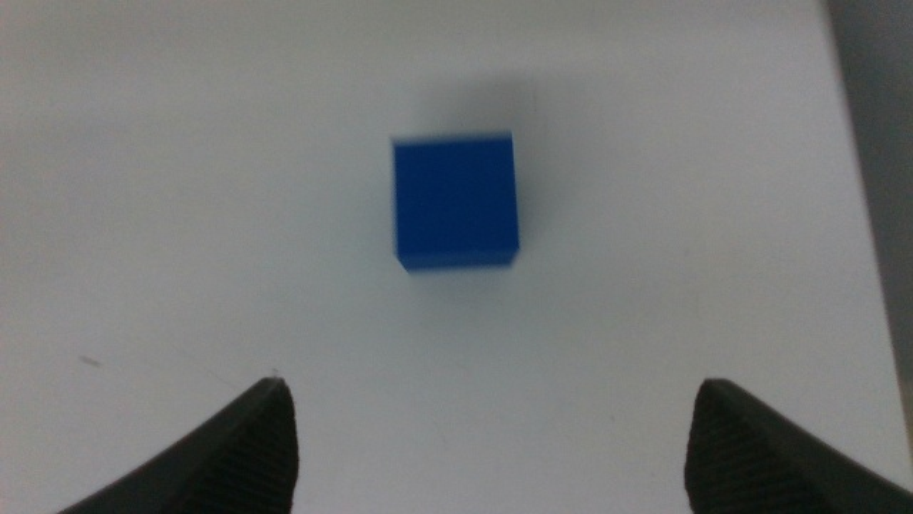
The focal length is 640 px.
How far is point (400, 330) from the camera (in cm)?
29.8
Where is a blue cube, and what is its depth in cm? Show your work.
Location: (455, 203)
Endpoints: (395, 205), (516, 198)
Span in pixels = sqrt((516 - 395)^2 + (205 - 198)^2) = 121 px
Physical span ≈ 4.6 cm
Distance from the camera = focal length * physical span / span in pixels = 640 * 4.6 / 121 = 24.3 cm
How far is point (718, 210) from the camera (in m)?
0.30
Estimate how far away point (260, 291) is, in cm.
29.9
